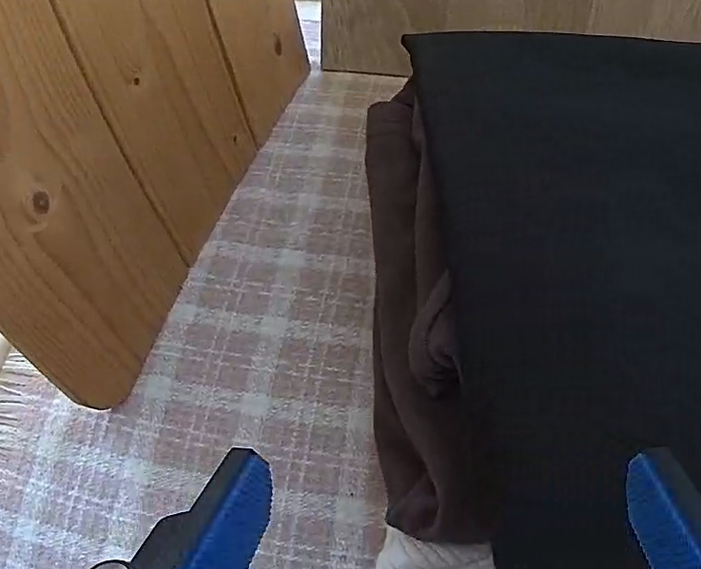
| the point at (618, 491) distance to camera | 127mm |
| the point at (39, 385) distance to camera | 241mm |
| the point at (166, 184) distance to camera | 253mm |
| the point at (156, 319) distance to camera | 254mm |
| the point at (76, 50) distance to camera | 189mm |
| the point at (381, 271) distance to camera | 203mm |
